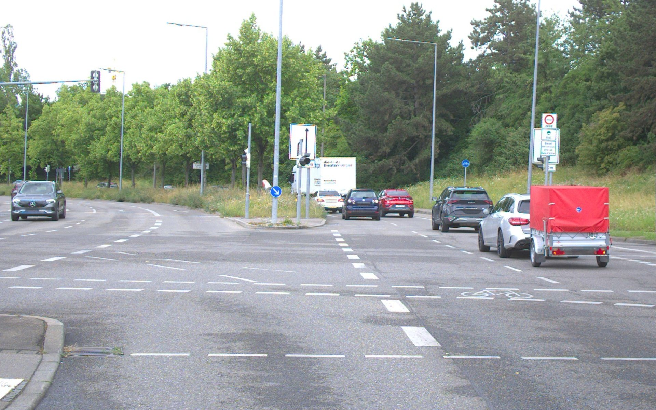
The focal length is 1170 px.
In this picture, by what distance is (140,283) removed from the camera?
1783cm

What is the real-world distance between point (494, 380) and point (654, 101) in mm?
65175

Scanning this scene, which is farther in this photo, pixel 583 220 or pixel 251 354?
pixel 583 220

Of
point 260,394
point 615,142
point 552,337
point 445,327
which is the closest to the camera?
point 260,394

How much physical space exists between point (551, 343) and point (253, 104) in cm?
5080

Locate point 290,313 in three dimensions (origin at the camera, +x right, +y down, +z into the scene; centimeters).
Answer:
(-41, 132, 1382)

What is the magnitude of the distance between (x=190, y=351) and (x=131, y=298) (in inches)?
190

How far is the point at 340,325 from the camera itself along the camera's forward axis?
41.4 ft

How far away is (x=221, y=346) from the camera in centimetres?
1086

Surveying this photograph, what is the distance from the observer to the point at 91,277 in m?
18.8

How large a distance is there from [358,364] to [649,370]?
96.5 inches

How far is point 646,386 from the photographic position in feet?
29.8

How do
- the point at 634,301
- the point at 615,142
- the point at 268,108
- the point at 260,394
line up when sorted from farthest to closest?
the point at 615,142 → the point at 268,108 → the point at 634,301 → the point at 260,394

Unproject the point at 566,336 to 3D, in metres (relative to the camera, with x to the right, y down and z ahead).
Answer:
(2.45, 1.37, 11.92)

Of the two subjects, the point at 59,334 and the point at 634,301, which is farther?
the point at 634,301

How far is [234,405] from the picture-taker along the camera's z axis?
8.09 m

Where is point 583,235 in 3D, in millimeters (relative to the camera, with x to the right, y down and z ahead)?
(4889, 659, 22187)

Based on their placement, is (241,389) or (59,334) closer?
(241,389)

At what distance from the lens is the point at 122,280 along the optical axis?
1824 centimetres

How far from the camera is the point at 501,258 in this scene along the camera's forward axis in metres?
26.3

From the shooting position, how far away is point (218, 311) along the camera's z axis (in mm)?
13681

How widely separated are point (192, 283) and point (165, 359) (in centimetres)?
790

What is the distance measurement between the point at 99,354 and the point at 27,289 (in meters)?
6.45
